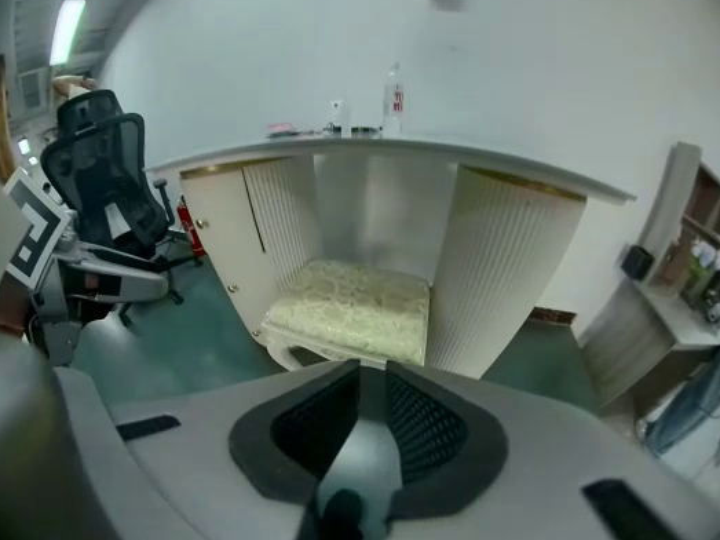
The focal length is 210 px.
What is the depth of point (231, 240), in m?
0.459
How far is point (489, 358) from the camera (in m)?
0.506
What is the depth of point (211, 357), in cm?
71.4
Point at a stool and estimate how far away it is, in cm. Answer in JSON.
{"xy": [350, 306], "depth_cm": 42.8}
